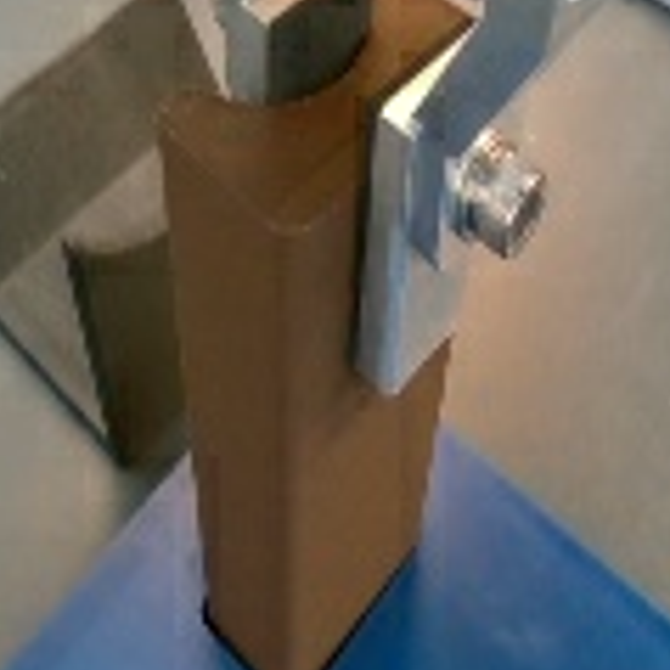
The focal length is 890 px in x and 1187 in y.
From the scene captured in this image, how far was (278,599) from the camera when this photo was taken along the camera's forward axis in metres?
0.171

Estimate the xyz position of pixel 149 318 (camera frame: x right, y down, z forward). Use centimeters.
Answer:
(-5.4, -0.3, 25.8)

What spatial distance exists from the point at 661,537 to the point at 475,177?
193 mm

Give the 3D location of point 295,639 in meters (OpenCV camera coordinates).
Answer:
(-0.008, 0.047, 0.178)

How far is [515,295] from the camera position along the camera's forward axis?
0.326 metres

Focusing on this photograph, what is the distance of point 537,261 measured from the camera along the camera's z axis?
0.334 m

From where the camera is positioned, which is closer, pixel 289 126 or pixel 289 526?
pixel 289 126

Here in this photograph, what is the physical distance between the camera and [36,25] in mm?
401

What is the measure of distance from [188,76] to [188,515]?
173mm

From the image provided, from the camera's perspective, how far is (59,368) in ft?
0.991

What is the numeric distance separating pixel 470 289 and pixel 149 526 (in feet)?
0.499

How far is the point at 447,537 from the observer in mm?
220

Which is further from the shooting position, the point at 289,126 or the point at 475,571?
the point at 475,571

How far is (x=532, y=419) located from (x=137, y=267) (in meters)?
0.137

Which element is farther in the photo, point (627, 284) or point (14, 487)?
point (627, 284)

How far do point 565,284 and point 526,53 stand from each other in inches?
9.32

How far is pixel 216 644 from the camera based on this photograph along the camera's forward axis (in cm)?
20.4

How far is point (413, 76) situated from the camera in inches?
5.33

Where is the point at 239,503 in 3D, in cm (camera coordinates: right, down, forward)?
(-1.8, 2.4, 16.4)

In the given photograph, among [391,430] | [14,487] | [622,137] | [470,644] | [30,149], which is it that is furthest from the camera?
[622,137]

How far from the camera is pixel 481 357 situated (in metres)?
0.312

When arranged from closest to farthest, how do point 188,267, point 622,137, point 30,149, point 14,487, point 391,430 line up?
1. point 188,267
2. point 391,430
3. point 14,487
4. point 30,149
5. point 622,137
